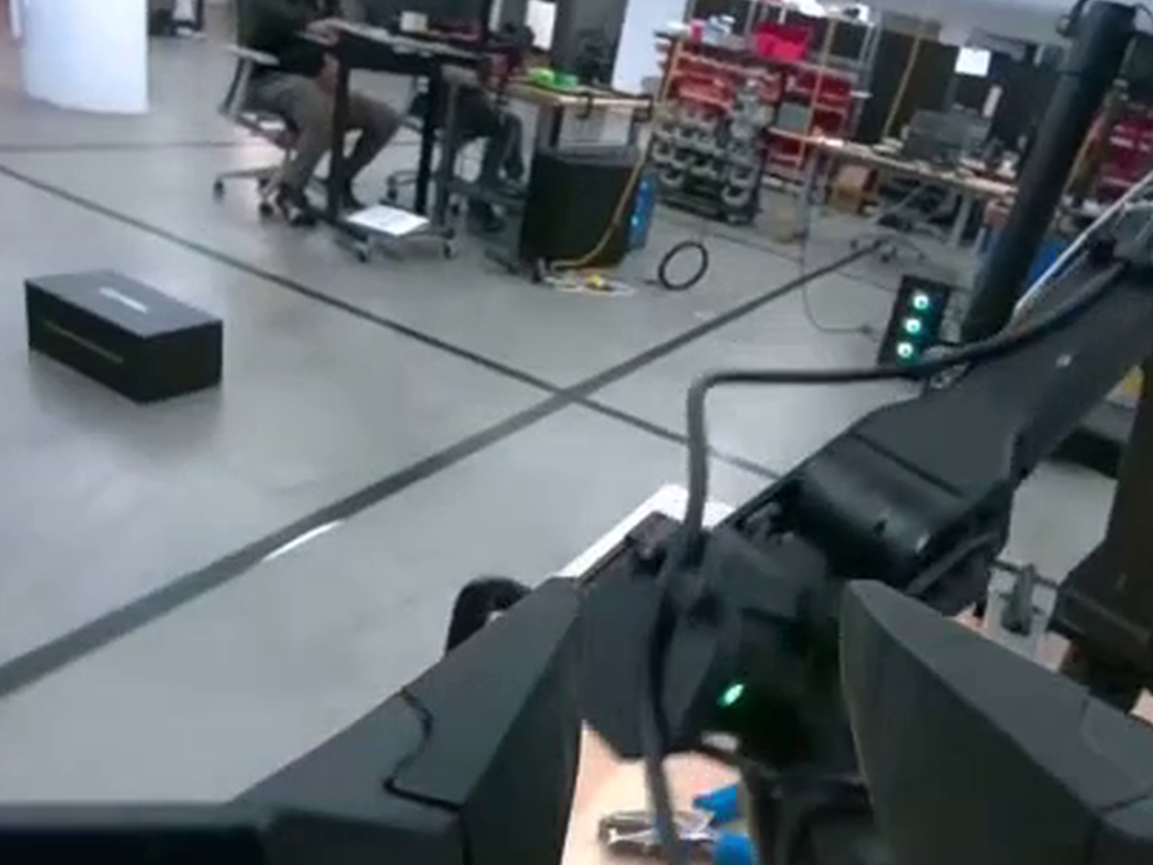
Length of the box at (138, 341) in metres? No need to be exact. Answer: 0.6
